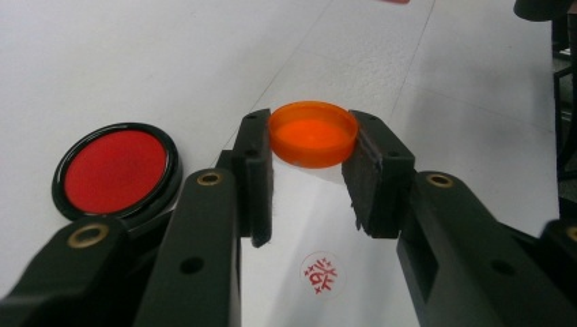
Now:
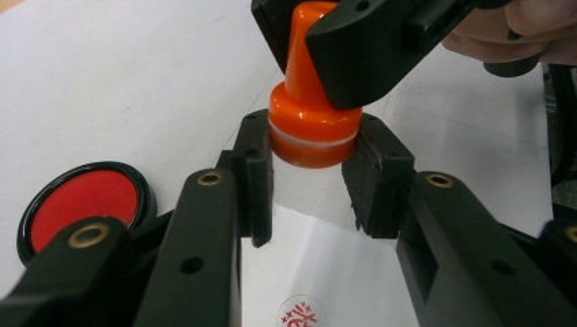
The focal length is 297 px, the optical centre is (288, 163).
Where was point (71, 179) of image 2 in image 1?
[101, 137]
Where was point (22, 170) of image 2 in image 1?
[51, 129]
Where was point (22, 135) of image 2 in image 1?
[49, 96]
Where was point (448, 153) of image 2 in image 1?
[460, 131]
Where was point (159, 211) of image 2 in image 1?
[186, 172]
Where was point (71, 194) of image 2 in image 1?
[102, 150]
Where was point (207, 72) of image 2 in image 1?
[229, 46]
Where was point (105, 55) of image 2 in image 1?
[127, 24]
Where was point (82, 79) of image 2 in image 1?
[105, 47]
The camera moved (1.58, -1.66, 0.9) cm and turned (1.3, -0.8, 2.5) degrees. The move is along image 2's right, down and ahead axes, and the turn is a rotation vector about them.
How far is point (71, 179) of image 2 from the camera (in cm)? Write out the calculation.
In image 1: (101, 137)
Lens distortion: small
Corrected for the turn = (101, 137) rotated by (-1.3, 0.8, -2.5) degrees = (106, 152)
Disparity in x = 106 − 71 = 35 px
Pixels from centre = 106 − 288 = -182 px
Depth = (focal length × move right − pixels from centre × move ahead) ÷ disparity = (297 × 1.58 − (-182) × 0.9) ÷ 35 = (469.26 − (-163.8)) ÷ 35 = 633.06 ÷ 35 = 18.1 cm
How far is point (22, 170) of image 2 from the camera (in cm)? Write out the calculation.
In image 1: (51, 129)
Lens distortion: small
Corrected for the turn = (51, 129) rotated by (-1.3, 0.8, -2.5) degrees = (57, 146)
Disparity in x = 57 − 22 = 35 px
Pixels from centre = 57 − 288 = -231 px
Depth = (focal length × move right − pixels from centre × move ahead) ÷ disparity = (297 × 1.58 − (-231) × 0.9) ÷ 35 = (469.26 − (-207.9)) ÷ 35 = 677.16 ÷ 35 = 19.3 cm
